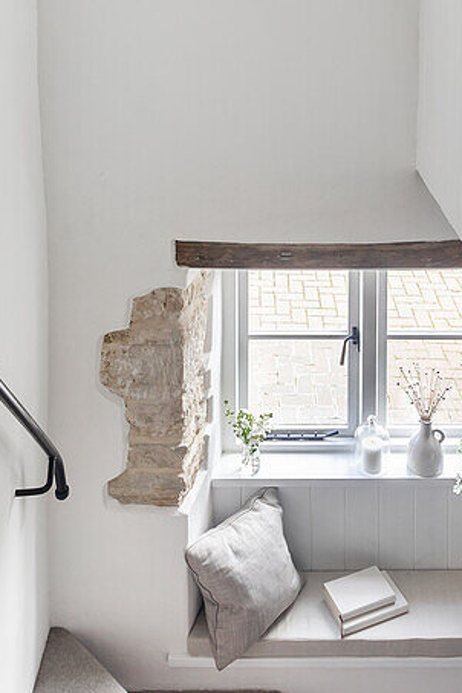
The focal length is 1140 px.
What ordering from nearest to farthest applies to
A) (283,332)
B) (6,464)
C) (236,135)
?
(6,464), (236,135), (283,332)

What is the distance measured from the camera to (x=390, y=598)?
13.0 ft

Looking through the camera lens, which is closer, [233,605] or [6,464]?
[6,464]

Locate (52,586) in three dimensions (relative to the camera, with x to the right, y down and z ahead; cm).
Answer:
(-61, 82, 387)

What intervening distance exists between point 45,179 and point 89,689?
1615mm

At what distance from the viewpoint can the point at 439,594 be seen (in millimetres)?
4114

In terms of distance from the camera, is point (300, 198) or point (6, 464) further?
point (300, 198)

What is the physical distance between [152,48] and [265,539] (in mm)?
1715

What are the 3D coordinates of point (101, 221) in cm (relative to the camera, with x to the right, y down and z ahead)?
(-41, -40, 368)

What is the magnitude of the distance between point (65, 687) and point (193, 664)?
1.70ft

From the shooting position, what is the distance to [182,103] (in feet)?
11.7

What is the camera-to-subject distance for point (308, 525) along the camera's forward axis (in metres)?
4.30

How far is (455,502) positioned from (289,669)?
925mm

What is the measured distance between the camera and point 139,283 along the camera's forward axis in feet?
12.2

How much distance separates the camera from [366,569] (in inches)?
166

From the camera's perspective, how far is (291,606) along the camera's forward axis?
4.02m

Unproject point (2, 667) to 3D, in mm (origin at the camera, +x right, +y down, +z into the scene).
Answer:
(-605, 851, 3005)

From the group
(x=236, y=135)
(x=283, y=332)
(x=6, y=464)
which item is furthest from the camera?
(x=283, y=332)

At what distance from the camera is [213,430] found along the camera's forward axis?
14.2ft

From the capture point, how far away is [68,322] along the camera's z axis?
12.3 ft

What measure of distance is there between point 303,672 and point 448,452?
1.10 meters

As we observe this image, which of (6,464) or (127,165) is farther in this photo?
(127,165)

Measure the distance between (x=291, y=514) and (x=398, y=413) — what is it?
24.2 inches
